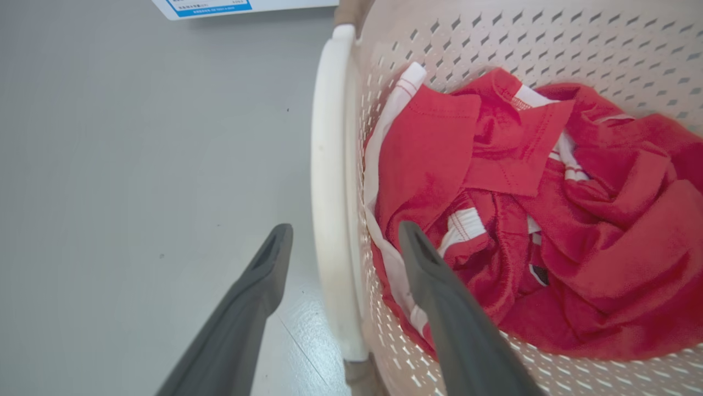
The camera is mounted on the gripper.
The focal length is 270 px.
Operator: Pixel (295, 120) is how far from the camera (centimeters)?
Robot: Approx. 21.9 cm.
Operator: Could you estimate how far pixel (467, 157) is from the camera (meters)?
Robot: Approx. 0.164 m.
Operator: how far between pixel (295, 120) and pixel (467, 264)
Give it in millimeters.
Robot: Approx. 172 mm.
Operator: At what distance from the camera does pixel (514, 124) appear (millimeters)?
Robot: Approx. 171 mm.
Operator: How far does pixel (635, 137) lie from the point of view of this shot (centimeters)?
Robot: Approx. 16.8 cm.
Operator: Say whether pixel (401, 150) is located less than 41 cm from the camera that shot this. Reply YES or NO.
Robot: YES.
